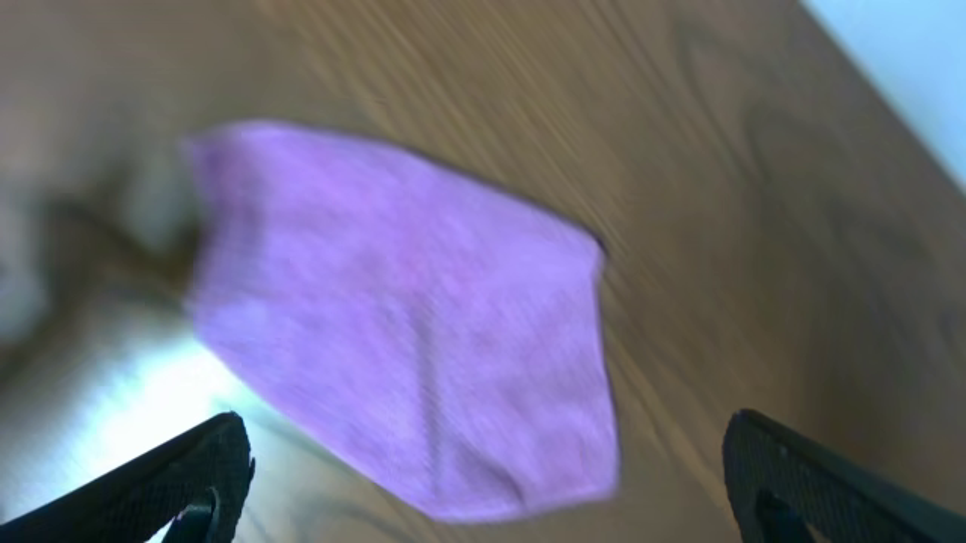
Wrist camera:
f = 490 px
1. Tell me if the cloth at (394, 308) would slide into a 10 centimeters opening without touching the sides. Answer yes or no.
no
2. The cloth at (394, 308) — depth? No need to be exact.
0.37 meters
